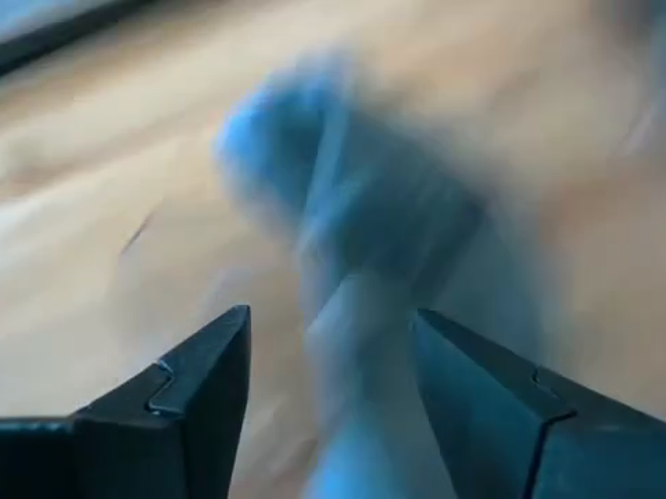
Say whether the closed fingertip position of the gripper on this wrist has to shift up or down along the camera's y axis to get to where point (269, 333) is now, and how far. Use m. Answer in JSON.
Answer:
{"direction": "down", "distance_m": 0.034}

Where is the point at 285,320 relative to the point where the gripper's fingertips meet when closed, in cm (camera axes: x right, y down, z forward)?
(-3.3, 2.6, 17.7)

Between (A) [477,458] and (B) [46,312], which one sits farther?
(B) [46,312]

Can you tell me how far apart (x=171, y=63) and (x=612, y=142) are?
1.030ft

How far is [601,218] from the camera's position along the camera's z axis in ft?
1.00

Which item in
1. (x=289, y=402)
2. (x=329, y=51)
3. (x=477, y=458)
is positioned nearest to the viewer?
(x=477, y=458)

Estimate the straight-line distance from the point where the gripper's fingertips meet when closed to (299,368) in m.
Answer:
0.18

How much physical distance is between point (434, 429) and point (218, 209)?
0.783 ft

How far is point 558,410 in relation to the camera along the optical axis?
0.06 metres

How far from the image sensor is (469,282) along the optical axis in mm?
281

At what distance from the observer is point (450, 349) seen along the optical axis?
8.6 centimetres

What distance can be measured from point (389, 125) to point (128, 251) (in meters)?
0.19

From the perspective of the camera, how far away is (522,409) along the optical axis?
65 mm

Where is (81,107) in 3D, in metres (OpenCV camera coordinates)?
(-0.185, -0.104, 0.315)

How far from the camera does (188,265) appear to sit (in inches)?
11.55

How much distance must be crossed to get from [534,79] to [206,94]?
232 millimetres

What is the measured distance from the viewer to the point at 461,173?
30.1 cm

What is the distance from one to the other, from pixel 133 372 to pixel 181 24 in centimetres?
25.4

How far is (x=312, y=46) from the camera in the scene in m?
0.33

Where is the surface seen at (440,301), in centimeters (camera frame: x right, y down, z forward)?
(6.3, 3.1, 27.3)

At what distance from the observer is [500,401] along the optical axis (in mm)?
71

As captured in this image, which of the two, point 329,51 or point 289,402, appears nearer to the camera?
point 289,402

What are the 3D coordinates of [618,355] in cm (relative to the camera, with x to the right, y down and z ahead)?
(17.5, 6.5, 28.8)

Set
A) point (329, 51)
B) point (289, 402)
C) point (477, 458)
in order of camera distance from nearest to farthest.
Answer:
point (477, 458) < point (289, 402) < point (329, 51)

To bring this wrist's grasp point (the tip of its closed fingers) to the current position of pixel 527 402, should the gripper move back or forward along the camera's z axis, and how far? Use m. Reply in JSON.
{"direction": "back", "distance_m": 0.044}

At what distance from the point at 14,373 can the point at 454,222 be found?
0.30m
